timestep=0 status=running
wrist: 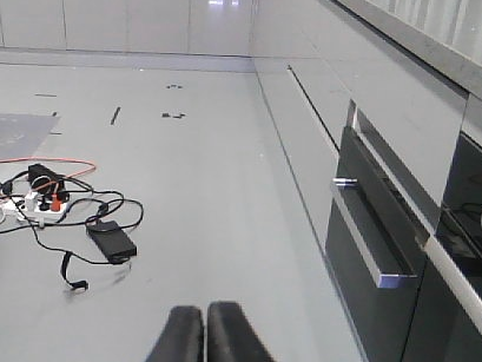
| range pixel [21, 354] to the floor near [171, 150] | 1.37m |
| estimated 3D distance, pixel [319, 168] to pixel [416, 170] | 0.83m |
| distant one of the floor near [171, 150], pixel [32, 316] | The floor near [171, 150] |
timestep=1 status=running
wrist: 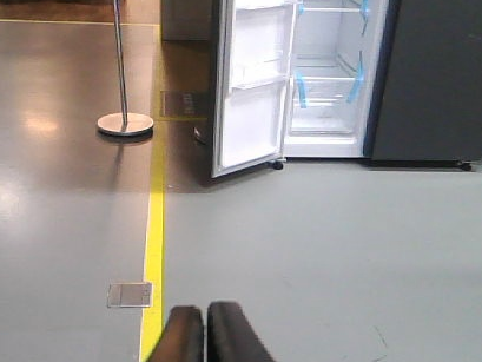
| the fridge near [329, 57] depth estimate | 2.76m |
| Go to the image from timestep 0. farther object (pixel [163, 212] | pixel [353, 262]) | Pixel [163, 212] |
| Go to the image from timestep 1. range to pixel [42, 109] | 2.95m |
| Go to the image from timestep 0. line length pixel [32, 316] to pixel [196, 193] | 0.88m |
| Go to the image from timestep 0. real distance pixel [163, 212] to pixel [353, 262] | 0.85m |
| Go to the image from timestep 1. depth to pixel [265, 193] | 2.20m |
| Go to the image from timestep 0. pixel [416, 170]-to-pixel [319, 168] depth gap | 0.83m |
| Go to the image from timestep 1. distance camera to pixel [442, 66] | 2.31m |
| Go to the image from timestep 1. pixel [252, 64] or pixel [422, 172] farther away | Pixel [422, 172] |
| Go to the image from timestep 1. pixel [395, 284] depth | 1.72m |
